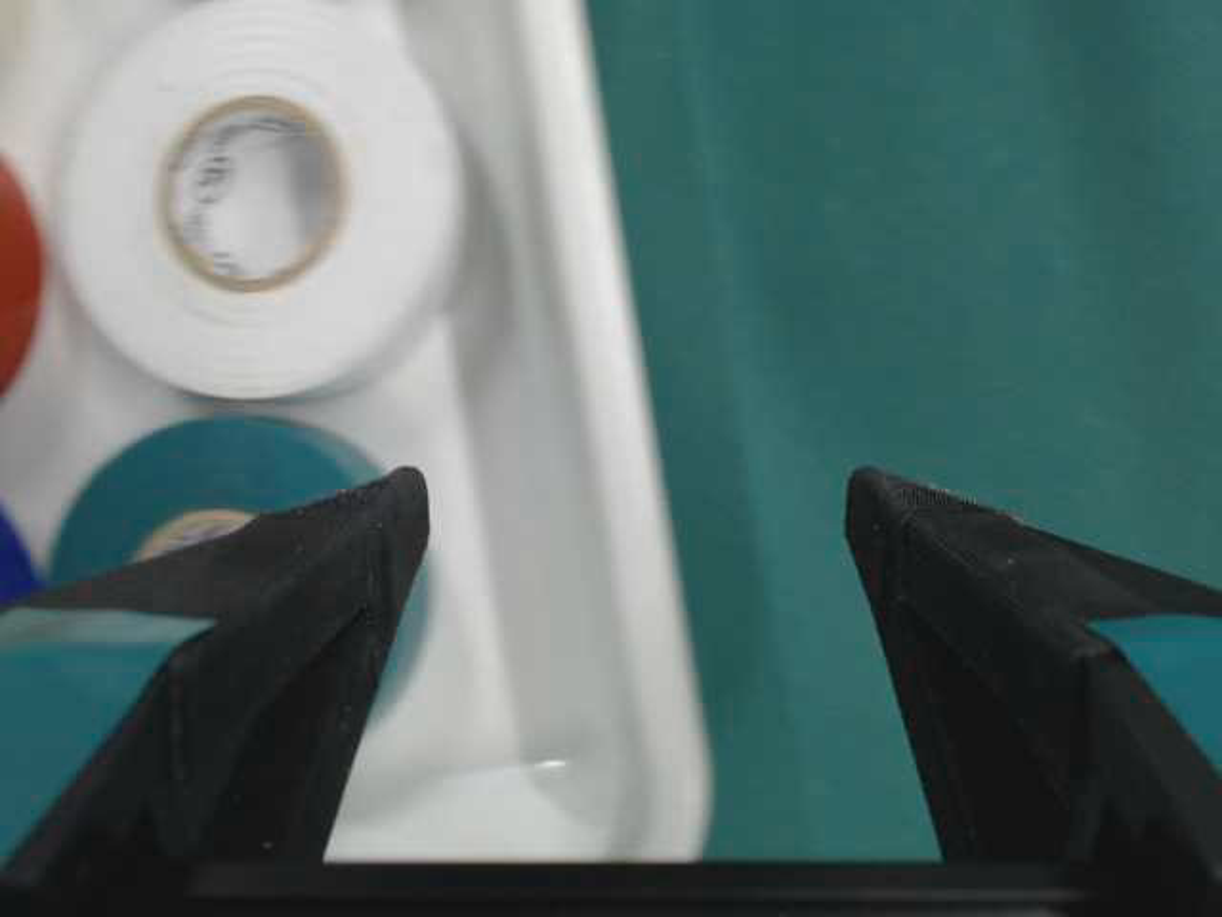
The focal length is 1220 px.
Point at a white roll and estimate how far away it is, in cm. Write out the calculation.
Location: (260, 201)
Endpoints: (63, 199), (461, 199)
Size in the image = 461 - 63 = 398 px
Actual size: about 7.8 cm
Distance = focal length * actual size / size in the image = 1220 * 7.8 / 398 = 23.9 cm
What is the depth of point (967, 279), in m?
0.227
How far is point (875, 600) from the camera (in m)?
0.151
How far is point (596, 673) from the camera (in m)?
0.234
